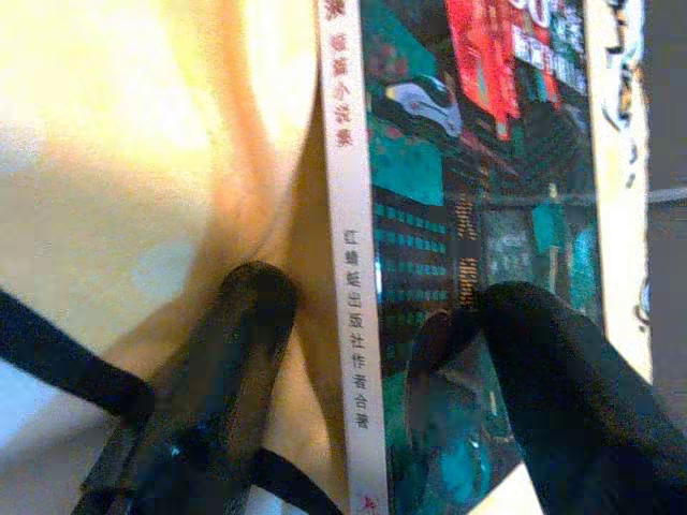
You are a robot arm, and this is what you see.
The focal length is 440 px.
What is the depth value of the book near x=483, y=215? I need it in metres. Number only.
0.112
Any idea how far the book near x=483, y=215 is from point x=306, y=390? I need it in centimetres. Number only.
6.1
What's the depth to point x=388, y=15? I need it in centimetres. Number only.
8.5
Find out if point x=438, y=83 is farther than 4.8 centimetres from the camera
yes
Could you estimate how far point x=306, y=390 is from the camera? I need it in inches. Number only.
3.7
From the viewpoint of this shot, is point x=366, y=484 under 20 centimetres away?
yes
